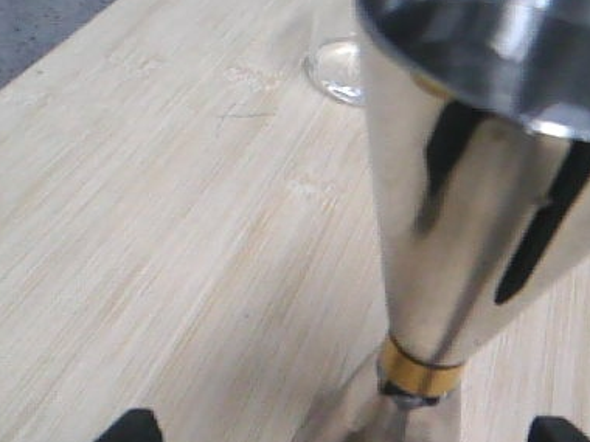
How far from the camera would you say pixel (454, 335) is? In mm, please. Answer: 108 mm
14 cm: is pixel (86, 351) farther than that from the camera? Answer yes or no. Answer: Yes
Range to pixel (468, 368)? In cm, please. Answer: 19.5 cm
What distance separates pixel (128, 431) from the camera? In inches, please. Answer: 4.0 in
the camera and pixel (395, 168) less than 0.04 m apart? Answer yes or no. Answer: No
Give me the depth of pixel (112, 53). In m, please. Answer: 0.282 m
